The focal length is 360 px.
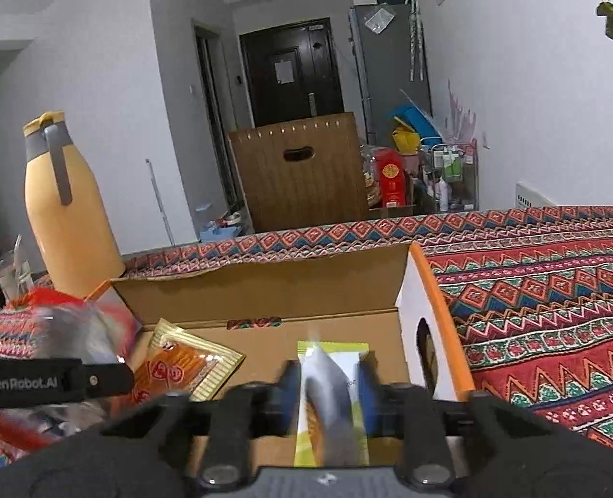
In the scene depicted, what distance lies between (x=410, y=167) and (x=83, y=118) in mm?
2631

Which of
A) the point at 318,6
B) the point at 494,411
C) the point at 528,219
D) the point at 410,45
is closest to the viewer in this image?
the point at 494,411

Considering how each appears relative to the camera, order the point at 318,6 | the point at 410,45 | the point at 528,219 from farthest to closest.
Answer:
the point at 318,6 > the point at 410,45 > the point at 528,219

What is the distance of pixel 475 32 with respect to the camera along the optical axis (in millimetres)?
1387

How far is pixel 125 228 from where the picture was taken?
9.363 feet

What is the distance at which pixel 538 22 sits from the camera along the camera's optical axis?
0.816 m

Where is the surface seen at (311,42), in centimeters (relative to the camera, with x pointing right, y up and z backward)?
(2.0, 270.8, -412.7)

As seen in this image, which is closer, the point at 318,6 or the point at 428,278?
the point at 428,278

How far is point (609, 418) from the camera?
15.7 centimetres

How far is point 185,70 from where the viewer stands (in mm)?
2781

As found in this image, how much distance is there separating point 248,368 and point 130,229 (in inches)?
116.71

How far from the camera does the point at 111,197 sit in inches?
108.04

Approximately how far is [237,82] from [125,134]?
212.4cm

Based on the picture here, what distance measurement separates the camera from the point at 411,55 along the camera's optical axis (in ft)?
8.288

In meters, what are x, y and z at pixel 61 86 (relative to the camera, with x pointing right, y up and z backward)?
(-2.144, 1.476, -2.353)

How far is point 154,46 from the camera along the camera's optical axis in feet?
7.375

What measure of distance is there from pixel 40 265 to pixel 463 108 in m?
4.097

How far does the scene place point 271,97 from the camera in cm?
448.2

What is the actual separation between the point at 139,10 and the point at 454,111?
2.455m

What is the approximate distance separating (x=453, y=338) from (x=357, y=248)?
324 mm

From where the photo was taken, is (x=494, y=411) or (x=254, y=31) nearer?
(x=494, y=411)

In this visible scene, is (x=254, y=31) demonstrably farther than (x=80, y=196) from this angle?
Yes

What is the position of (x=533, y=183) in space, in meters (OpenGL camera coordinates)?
(0.846, 0.270, -1.138)
